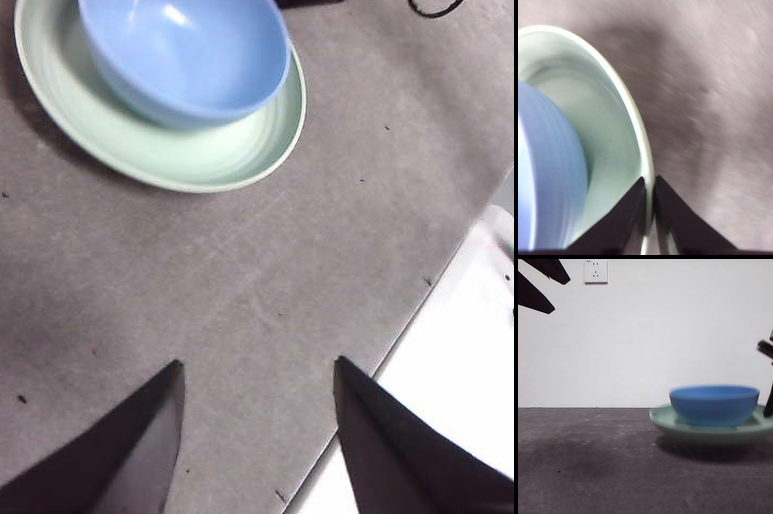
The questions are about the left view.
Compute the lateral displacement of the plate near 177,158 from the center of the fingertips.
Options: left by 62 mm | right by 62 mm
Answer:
left by 62 mm
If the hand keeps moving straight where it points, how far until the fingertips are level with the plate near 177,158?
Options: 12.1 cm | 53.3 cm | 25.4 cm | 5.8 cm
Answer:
25.4 cm
